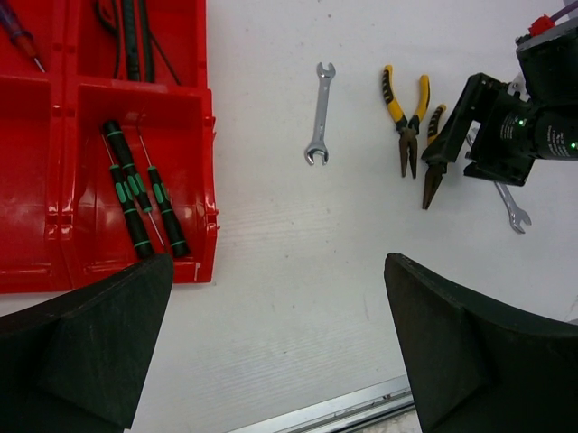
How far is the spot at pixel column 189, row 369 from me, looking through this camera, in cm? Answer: approx. 34.8cm
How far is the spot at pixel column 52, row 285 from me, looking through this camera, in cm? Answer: approx. 29.5cm
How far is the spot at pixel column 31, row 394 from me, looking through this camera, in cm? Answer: approx. 7.0cm
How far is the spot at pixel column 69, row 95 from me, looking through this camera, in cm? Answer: approx. 28.3cm
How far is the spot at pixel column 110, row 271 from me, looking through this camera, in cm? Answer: approx. 30.4cm
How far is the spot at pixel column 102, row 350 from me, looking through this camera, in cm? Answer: approx. 9.5cm
